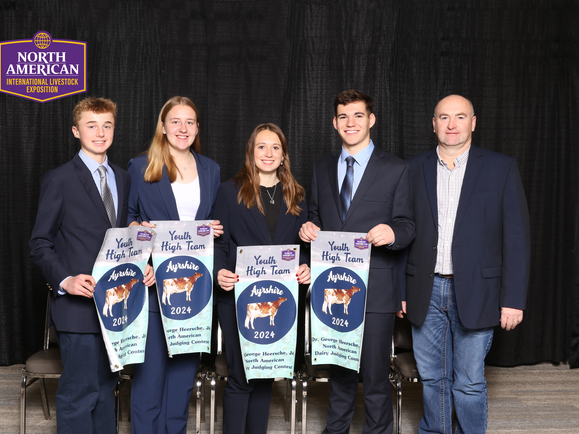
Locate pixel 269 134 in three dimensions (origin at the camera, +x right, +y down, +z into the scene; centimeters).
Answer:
(-11, -43, 240)

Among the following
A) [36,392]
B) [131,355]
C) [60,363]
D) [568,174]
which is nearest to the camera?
[131,355]

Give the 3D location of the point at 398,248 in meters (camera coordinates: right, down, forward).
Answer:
(0.55, 0.16, 2.34)

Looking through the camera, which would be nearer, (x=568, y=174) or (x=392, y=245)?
(x=392, y=245)

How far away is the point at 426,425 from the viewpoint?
102 inches

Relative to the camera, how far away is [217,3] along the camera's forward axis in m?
3.68

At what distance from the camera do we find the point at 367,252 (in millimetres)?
2244

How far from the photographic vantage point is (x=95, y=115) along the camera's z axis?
2.17m

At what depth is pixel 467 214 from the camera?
2.42 metres

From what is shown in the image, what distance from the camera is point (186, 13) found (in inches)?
145

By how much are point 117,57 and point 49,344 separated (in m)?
2.24

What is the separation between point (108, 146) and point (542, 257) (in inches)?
140

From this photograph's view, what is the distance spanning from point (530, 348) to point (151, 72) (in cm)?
391

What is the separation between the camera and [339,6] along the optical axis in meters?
3.70

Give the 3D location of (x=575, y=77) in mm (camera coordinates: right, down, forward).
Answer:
(2380, -1164, 3941)

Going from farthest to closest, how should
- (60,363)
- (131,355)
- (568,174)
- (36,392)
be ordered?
(568,174) > (36,392) > (60,363) > (131,355)

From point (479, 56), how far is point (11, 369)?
15.1ft

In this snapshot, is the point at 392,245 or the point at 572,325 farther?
the point at 572,325

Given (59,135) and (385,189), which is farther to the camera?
(59,135)

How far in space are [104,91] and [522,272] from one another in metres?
3.26

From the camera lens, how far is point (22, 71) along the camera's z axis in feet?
12.3

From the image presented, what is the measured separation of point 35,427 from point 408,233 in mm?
2514

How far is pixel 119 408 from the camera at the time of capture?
2.72m
